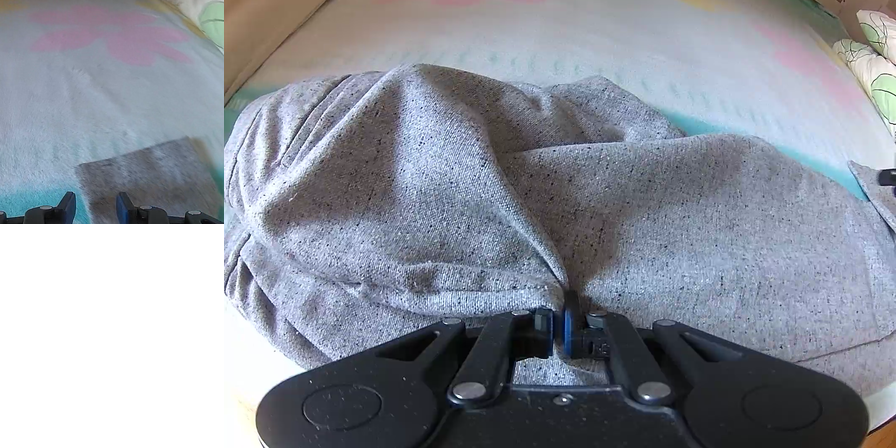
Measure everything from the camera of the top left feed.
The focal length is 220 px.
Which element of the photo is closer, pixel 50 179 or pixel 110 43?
pixel 50 179

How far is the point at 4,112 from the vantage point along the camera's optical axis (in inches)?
9.20

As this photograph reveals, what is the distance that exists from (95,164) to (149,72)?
0.181 metres

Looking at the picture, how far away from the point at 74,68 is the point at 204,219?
0.266m

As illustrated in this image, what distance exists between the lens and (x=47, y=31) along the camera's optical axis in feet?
1.245

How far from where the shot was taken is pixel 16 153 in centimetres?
20.3

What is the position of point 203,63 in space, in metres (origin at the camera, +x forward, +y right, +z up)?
(0.409, 0.178, 0.101)

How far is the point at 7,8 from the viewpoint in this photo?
430 mm

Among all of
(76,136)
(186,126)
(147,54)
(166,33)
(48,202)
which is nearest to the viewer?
(48,202)

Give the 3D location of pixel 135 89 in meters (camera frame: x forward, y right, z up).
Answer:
(0.301, 0.031, 0.031)

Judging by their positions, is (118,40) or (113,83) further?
(118,40)

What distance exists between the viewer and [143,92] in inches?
11.88

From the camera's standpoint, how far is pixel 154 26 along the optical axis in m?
0.471

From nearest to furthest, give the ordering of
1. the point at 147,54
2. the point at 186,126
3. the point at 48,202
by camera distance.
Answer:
the point at 48,202, the point at 186,126, the point at 147,54

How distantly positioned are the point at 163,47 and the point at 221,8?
18.6 centimetres

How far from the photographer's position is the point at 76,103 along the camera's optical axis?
10.34 inches

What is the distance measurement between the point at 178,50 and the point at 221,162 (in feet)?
0.796

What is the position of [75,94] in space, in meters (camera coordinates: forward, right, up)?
(0.272, -0.045, 0.022)

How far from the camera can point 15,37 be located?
1.159ft

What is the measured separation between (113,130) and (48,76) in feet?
0.381

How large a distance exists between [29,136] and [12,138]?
1.8cm

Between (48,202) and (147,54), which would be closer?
(48,202)

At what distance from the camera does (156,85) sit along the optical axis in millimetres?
320
